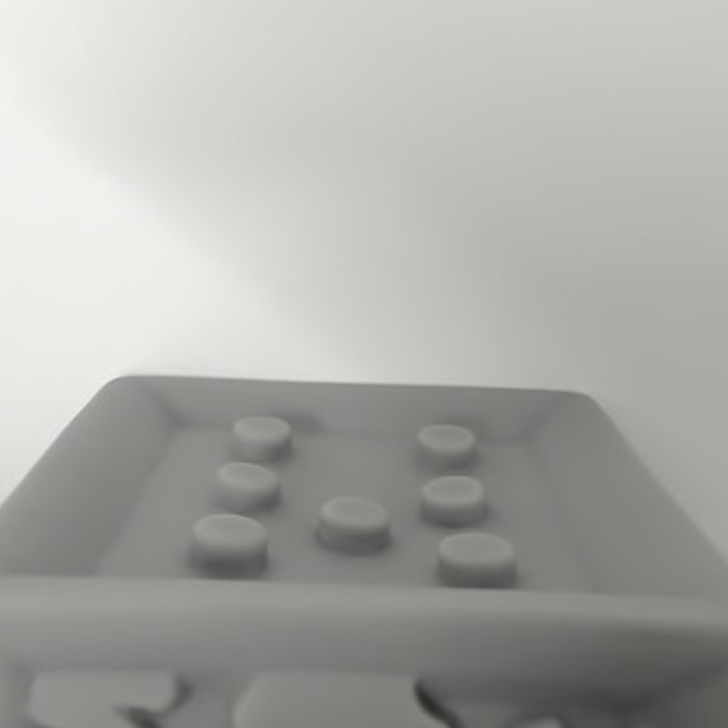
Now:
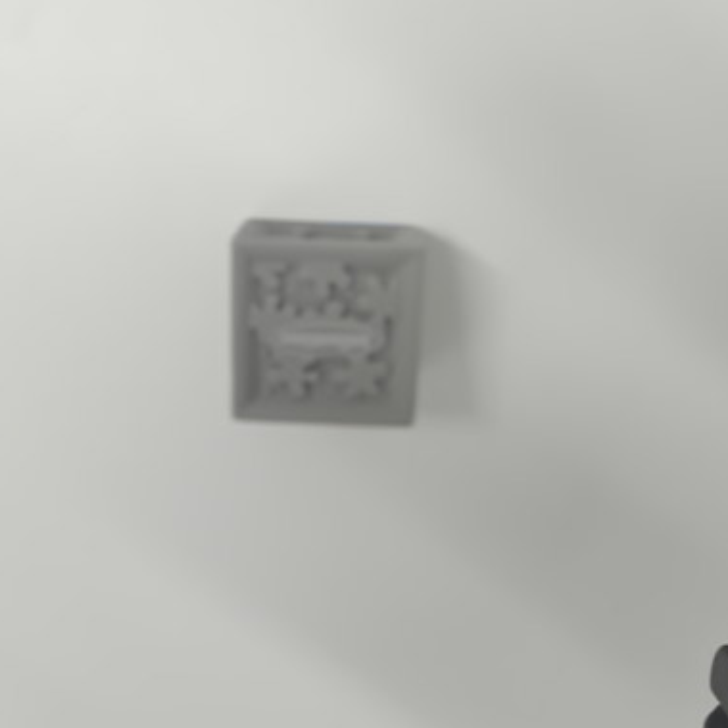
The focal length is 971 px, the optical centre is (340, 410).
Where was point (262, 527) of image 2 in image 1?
out of view
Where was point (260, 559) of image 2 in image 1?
out of view
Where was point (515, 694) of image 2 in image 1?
out of view
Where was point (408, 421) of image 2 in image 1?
out of view
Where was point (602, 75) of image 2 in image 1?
out of view
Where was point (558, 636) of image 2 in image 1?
out of view
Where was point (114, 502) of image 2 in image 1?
out of view
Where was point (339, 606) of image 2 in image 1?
out of view
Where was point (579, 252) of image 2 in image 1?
out of view
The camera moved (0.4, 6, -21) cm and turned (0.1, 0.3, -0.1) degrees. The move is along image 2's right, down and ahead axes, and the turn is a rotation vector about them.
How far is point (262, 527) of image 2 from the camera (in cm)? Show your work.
Same point in image 1: out of view, so can't triangulate
Depth: about 35.6 cm
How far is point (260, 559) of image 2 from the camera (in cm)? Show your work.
Same point in image 1: out of view, so can't triangulate
Depth: about 36.0 cm
